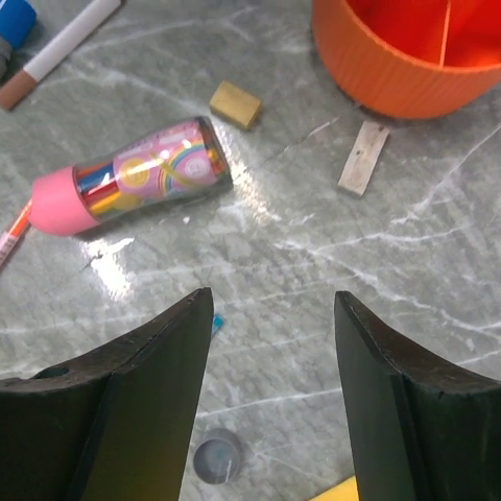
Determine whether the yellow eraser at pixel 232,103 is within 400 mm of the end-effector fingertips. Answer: Yes.
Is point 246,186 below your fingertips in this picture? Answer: No.
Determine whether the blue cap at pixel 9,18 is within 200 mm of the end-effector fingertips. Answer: No.
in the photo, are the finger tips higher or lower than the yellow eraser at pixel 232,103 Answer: Lower.
